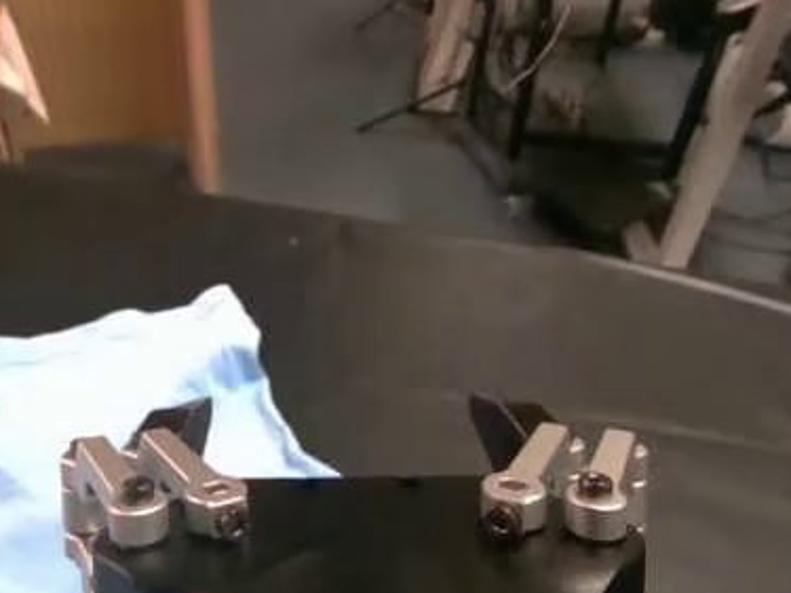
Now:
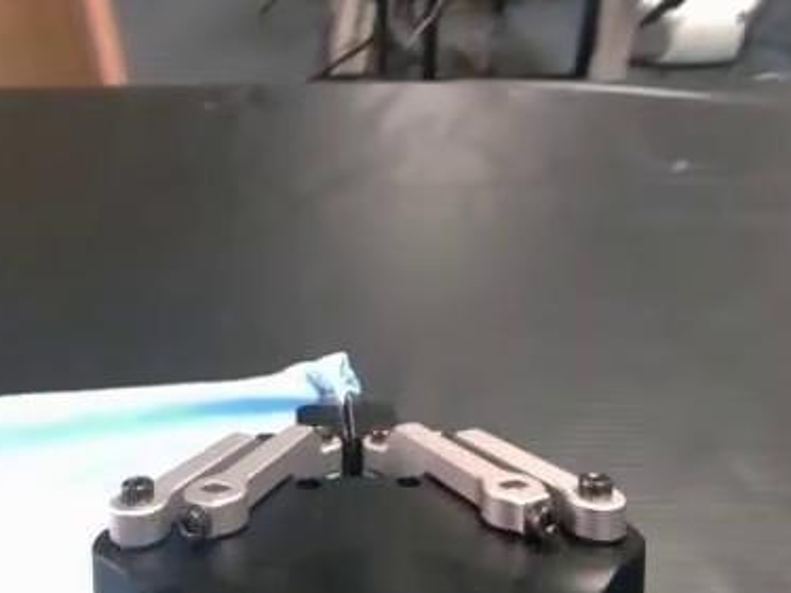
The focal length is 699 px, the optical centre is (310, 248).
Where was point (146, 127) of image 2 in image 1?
[224, 261]
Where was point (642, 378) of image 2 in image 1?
out of view
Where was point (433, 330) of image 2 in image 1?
out of view
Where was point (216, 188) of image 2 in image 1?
[289, 375]
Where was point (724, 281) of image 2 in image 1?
out of view
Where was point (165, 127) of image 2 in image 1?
[244, 265]
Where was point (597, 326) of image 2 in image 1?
out of view
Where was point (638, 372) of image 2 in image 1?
out of view
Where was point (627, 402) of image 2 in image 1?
out of view
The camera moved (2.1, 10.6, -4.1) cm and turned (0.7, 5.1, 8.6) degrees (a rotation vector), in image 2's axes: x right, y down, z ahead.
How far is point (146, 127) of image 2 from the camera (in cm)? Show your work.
Match in image 1: (224, 261)
Lens distortion: small
Corrected for the turn = (224, 261) rotated by (-0.7, -5.1, -8.6) degrees = (164, 287)
Disparity in y = 287 - 127 = 160 px
Pixels from centre = 287 - 248 = 39 px
Depth = (focal length * move down - pixels from centre * move ahead) / disparity = (699 * 10.6 - 39 * (-4.1)) / 160 = (7409.4 - (-159.9)) / 160 = 7569.3 / 160 = 47.3 cm
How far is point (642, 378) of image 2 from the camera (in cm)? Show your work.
Match in image 1: out of view, so can't triangulate
Estimated depth: about 25.7 cm
